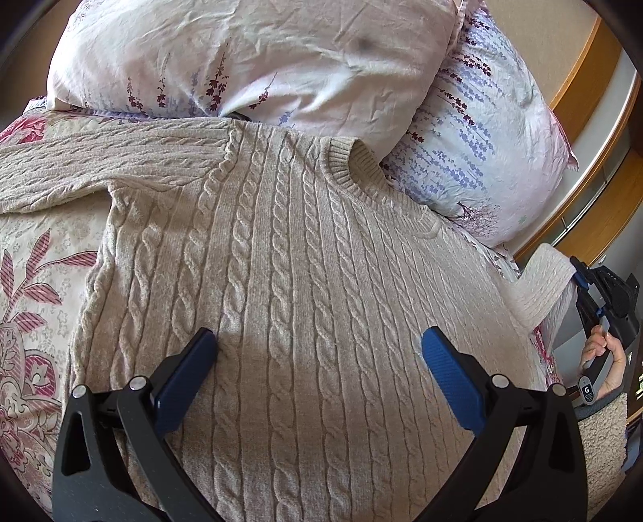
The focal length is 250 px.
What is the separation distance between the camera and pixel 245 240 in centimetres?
15.4

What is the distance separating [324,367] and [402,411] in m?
0.060

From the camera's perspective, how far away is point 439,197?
353 mm

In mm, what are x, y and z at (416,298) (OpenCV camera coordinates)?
(85, 32, 205)

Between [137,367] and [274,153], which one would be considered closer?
[137,367]

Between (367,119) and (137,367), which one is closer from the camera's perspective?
(137,367)

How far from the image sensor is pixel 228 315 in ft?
0.381

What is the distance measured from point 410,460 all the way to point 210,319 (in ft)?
0.455

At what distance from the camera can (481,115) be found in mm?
256

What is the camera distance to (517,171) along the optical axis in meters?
0.296

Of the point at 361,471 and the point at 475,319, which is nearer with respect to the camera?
the point at 361,471

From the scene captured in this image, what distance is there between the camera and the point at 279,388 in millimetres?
104

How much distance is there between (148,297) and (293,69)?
23.4cm

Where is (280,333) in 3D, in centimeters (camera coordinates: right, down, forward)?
(-2.1, 3.7, 12.4)

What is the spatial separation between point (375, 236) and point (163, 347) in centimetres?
20.0

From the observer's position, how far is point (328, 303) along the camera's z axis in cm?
15.3

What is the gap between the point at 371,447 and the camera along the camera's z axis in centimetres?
10.2
